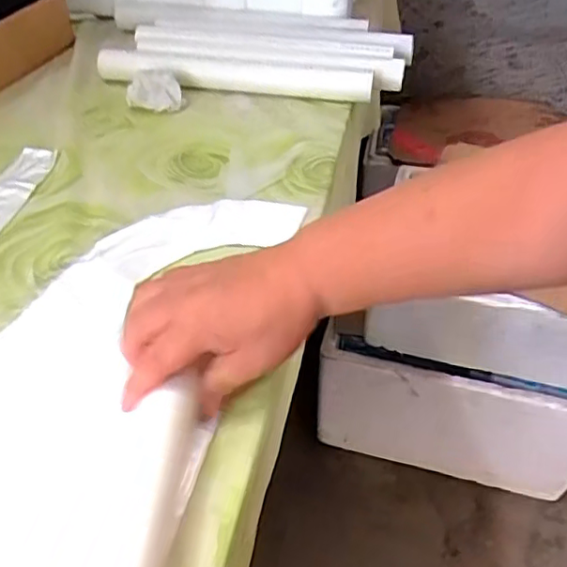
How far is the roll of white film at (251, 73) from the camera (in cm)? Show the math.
Opposite edges: (97, 63), (372, 88)
Actual span ≈ 33.2 cm
Span in pixels = √((372 − 97)² + (88 − 63)²) = 276 px
Focal length ≈ 590 px
Distance from the camera = focal length × actual span ÷ span in pixels = 590 × 33.2 ÷ 276 = 71.0 cm
